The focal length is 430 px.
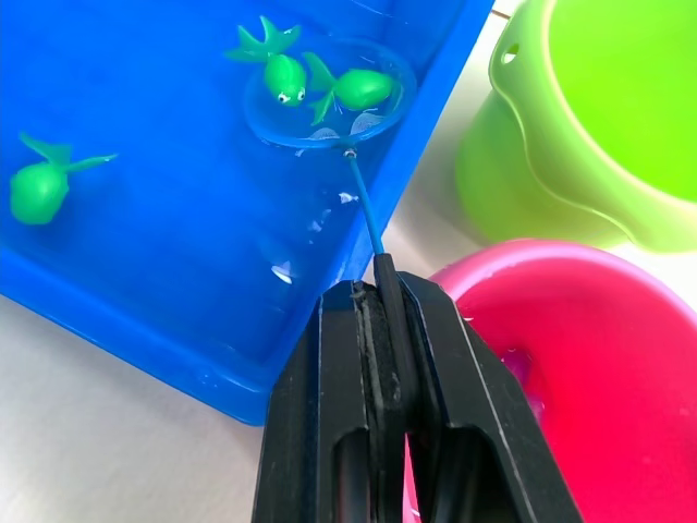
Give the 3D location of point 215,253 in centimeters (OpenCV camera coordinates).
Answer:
(-5.6, -0.2, 17.9)

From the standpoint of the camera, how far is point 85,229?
0.171 meters

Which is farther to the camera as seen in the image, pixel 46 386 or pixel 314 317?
pixel 46 386

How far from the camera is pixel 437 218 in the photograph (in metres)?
0.205

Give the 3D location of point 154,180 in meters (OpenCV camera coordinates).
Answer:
(-0.084, -0.034, 0.183)

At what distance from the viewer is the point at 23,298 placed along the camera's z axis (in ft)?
0.359

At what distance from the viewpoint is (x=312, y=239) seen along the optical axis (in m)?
0.188

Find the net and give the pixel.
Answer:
[317,125]

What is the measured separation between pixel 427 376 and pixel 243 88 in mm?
178

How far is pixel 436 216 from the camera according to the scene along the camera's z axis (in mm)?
205

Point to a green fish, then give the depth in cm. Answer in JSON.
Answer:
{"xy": [359, 87], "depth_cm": 18.8}

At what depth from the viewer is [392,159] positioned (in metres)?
0.145

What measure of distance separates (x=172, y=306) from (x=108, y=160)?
70 mm

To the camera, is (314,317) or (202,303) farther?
(202,303)

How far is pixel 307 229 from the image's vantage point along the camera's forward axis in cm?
18.9

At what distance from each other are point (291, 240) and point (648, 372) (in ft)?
0.457

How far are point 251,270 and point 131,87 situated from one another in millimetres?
103

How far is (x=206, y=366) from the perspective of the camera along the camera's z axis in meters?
0.117
